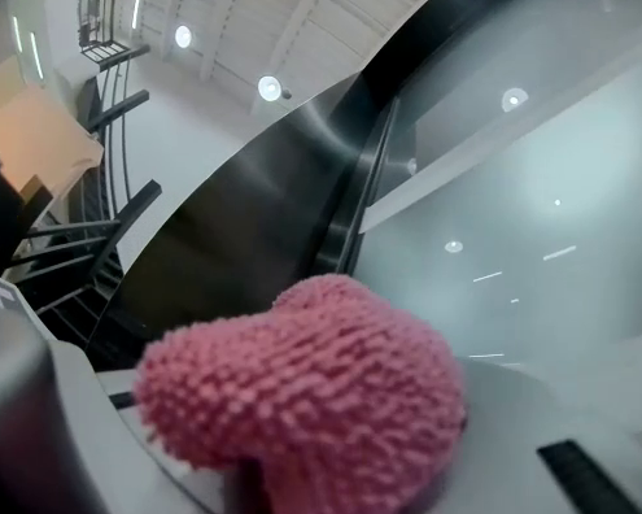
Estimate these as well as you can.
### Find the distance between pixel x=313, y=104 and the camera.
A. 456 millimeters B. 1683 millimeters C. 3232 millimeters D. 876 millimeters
A

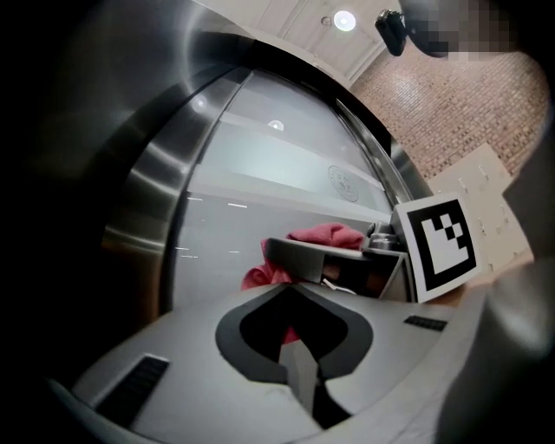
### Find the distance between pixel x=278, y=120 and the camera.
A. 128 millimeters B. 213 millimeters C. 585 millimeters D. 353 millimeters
D

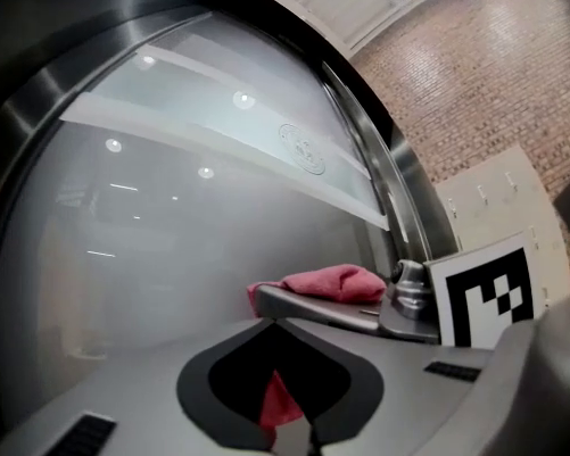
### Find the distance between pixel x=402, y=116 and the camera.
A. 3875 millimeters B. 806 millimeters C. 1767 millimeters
C

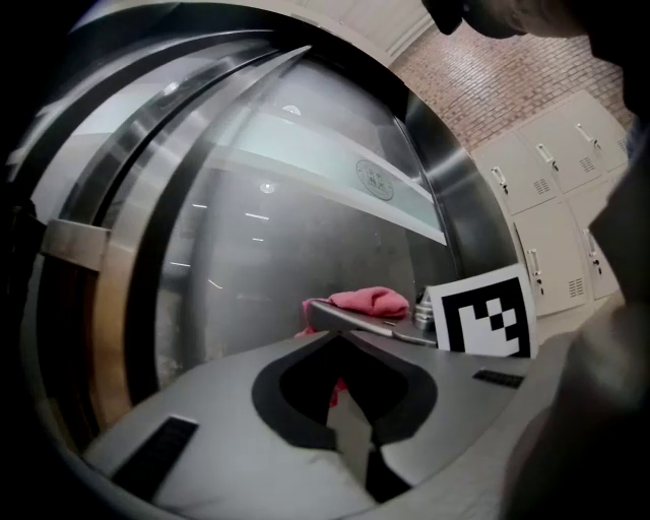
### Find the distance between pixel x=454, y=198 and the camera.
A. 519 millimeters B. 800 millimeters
A

